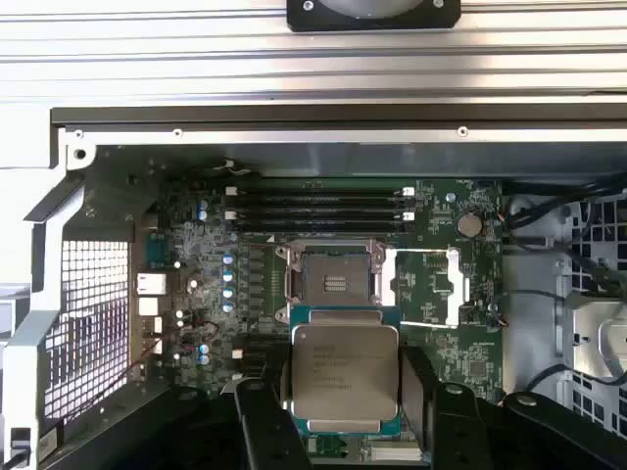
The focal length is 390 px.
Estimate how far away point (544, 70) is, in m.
0.350
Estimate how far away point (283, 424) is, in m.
0.086
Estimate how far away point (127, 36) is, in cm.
36.8
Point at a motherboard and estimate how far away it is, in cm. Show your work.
Pixel: (253, 247)
Edge pixels: (175, 283), (499, 291)
Span in the image = √((499 - 175)² + (291 - 283)²) = 324 px
Actual span ≈ 27.7 cm
Distance from the camera = focal length × actual span / span in the image = 390 × 27.7 / 324 = 33.3 cm
